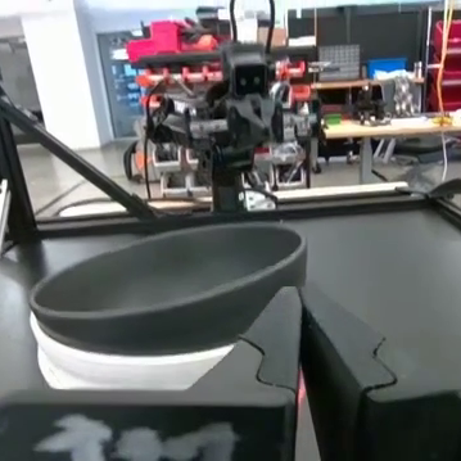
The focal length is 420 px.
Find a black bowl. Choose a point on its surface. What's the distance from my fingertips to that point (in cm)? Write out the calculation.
Where the fingertips would meet: pixel (296, 301), depth ≈ 10.9 cm
Black bowl: pixel (149, 319), depth ≈ 15.8 cm
Forward = object depth − fingertip depth = 15.8 − 10.9 = 4.9 cm
Right of the fingertips ≈ -5.1 cm
Down from the fingertips ≈ 1.5 cm
Total distance = √(forward² + right² + down²) = √(4.9² + (-5.1)² + 1.5²) = 7.2 cm
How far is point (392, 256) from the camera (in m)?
0.538
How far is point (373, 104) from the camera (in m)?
2.447
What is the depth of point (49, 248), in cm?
64.9
